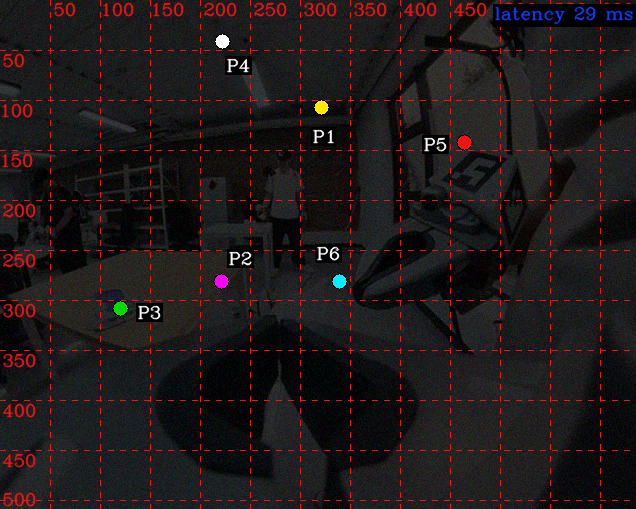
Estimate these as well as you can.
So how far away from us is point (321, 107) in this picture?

3.71 metres.

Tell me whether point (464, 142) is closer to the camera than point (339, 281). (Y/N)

Y.

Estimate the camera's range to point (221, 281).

0.94 metres.

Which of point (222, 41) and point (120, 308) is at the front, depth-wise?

Point (120, 308).

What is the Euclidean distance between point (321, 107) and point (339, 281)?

3.43 metres.

